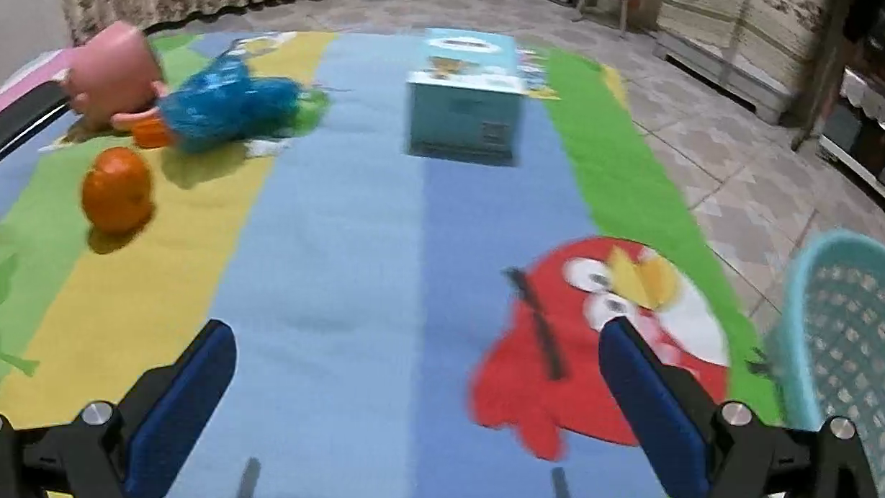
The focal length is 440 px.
Measure the width of the light blue box near (x=467, y=89) from the image.

6.7cm.

Is the orange ball near (x=119, y=184) or is the light blue box near (x=467, y=89) the farther one from the camera?

The light blue box.

